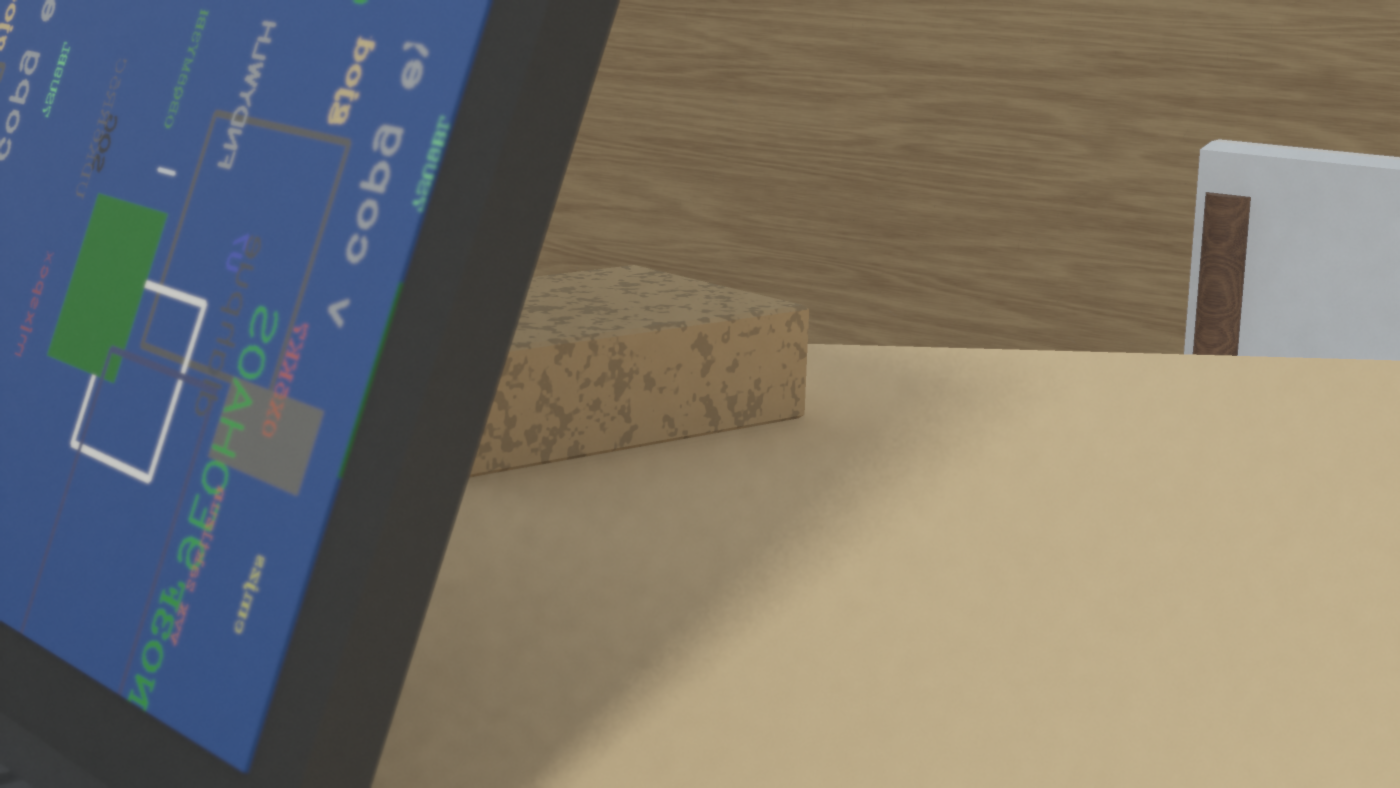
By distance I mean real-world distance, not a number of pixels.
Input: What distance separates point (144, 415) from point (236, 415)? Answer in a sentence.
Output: They're about 0.018 m apart.
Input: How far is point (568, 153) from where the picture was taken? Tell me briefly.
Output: Roughly 0.238 m from the viewpoint.
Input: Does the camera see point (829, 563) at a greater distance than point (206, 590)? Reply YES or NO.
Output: YES.
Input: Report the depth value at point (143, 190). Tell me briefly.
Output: Roughly 0.280 m from the viewpoint.
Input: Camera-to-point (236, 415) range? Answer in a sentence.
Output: The depth is 0.255 m.
